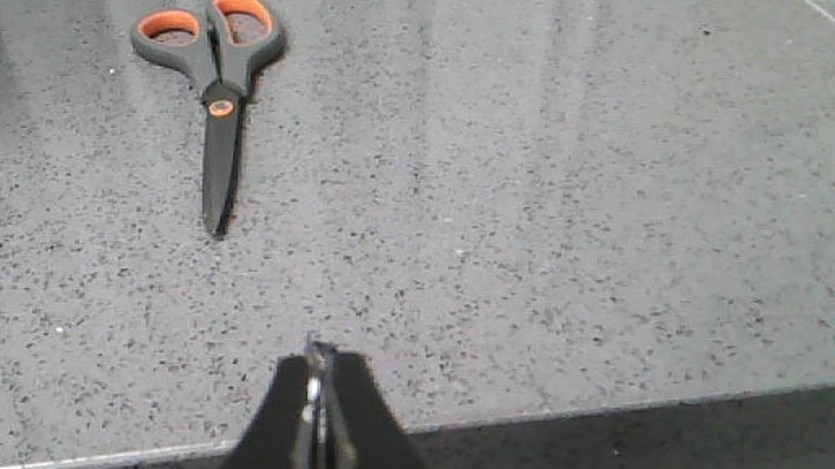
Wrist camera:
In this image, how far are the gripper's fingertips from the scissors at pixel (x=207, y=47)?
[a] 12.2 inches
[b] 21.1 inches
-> [a]
